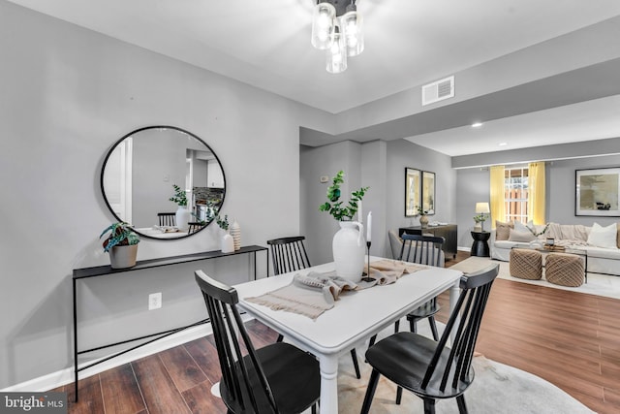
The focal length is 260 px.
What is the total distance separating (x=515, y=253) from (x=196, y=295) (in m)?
4.86

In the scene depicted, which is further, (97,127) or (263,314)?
(97,127)

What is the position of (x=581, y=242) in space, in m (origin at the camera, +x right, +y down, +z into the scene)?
(5.24, 0.69, 5.05)

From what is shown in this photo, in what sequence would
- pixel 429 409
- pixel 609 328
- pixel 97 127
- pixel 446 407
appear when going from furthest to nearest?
pixel 609 328 → pixel 97 127 → pixel 446 407 → pixel 429 409

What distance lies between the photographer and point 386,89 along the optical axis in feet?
9.52

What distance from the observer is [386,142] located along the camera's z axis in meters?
4.25

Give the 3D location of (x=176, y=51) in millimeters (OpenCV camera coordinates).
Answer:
(-1128, -1313, 2219)

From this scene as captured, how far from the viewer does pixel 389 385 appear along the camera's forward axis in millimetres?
1782

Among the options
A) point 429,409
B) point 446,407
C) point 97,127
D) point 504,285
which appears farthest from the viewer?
point 504,285

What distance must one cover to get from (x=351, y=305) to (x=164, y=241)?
1773 mm

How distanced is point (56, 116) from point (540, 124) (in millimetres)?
6021

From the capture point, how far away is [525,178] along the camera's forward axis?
6398 mm

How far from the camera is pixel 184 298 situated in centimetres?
239

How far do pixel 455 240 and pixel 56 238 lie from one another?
6505 mm

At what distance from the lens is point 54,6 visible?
1722 mm

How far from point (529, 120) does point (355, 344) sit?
4.81 metres

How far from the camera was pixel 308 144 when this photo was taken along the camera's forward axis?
14.2 ft

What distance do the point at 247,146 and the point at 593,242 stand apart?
646cm

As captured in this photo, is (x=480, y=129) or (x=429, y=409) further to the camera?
(x=480, y=129)

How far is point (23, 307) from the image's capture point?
1711mm

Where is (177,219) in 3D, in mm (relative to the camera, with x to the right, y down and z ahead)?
(-1184, 113, 2346)

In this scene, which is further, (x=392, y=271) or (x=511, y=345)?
(x=511, y=345)

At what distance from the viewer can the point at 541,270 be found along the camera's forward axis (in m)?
4.21
